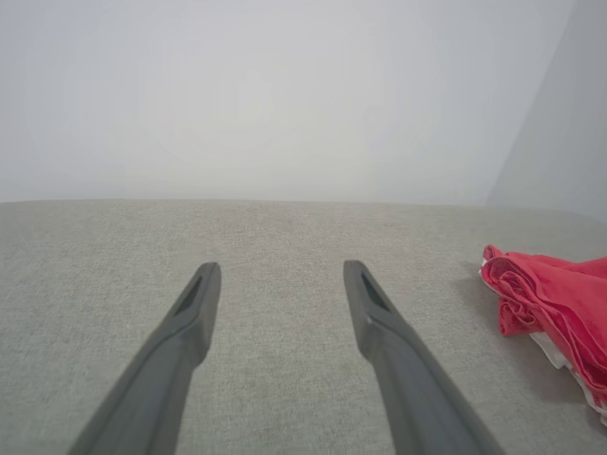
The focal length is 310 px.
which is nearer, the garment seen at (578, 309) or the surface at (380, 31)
The garment seen at (578, 309).
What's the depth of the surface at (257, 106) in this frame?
533 millimeters.
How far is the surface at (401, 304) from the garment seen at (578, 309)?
127 millimeters.
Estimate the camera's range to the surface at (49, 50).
418 millimeters.
